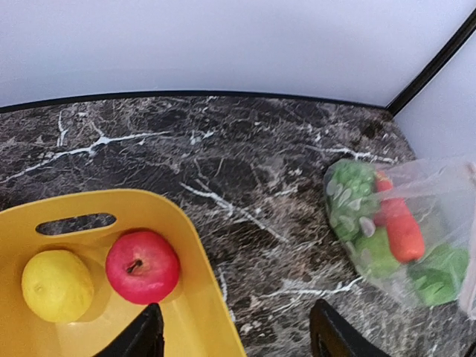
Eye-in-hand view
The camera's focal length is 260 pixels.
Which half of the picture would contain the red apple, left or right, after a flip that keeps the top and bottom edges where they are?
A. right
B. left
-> A
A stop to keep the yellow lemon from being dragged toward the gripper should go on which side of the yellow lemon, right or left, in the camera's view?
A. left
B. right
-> B
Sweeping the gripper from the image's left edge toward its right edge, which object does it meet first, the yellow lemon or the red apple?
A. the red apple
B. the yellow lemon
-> B
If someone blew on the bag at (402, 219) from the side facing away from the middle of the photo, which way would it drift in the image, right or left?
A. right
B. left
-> B
